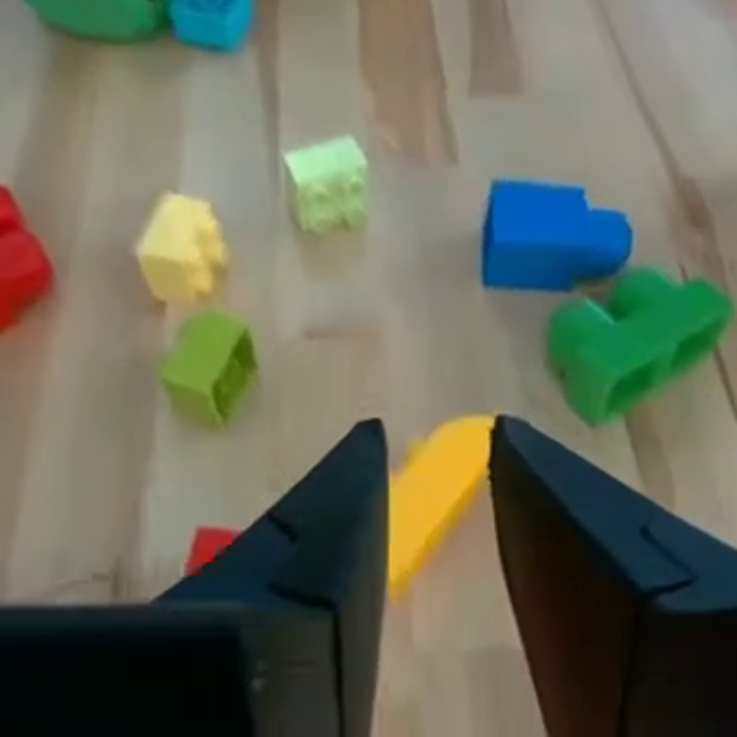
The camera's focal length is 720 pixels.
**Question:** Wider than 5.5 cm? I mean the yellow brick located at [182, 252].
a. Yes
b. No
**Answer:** b

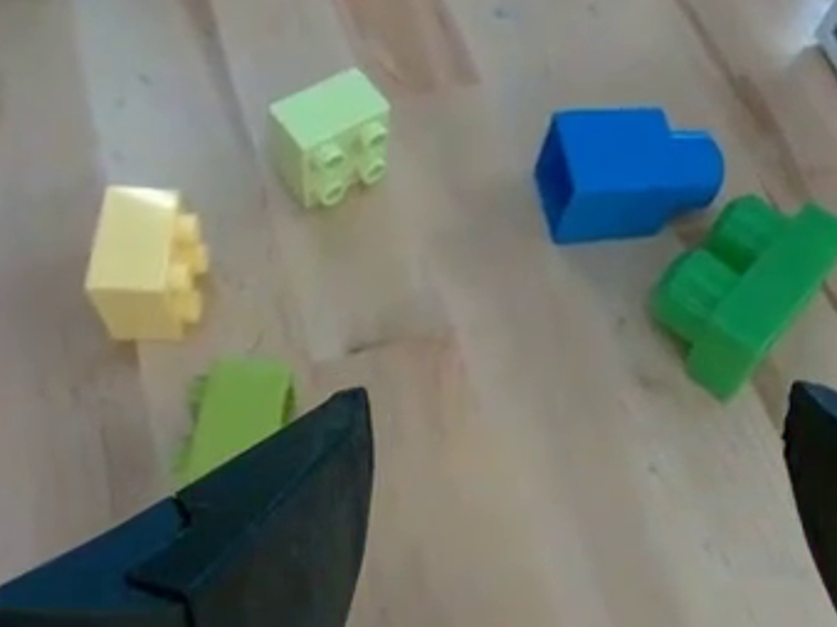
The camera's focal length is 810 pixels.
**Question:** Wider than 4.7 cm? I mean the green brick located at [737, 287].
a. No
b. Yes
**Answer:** a

